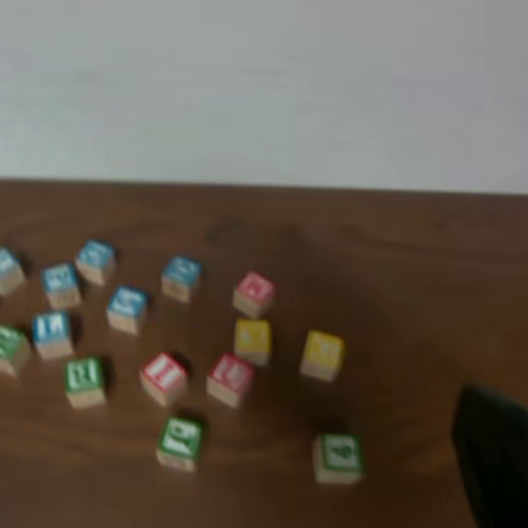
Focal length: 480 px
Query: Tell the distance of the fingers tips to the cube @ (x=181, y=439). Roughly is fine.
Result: 0.31 m
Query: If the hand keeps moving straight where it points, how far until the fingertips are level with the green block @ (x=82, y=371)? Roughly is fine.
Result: 0.27 m
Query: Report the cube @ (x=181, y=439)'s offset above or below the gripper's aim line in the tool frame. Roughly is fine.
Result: 0.22 m down
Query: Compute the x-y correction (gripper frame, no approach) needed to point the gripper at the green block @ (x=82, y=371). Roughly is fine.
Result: 0.10 m left / 0.19 m down
